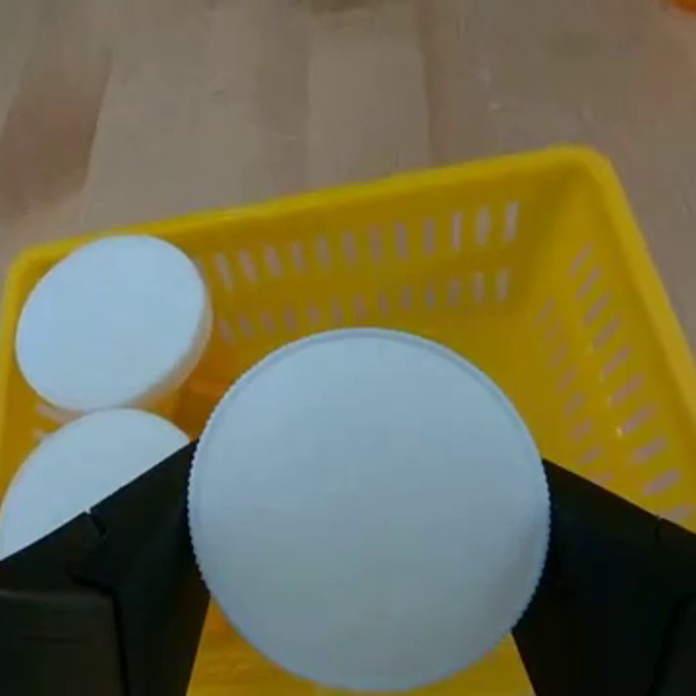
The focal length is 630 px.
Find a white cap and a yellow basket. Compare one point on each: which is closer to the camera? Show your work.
White cap: pixel (372, 499), depth ≈ 7.8 cm
Yellow basket: pixel (484, 254), depth ≈ 17.1 cm
Depths: 7.8 < 17.1
Answer: white cap
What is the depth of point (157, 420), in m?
0.13
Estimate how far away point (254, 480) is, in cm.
8.0
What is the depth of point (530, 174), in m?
0.15
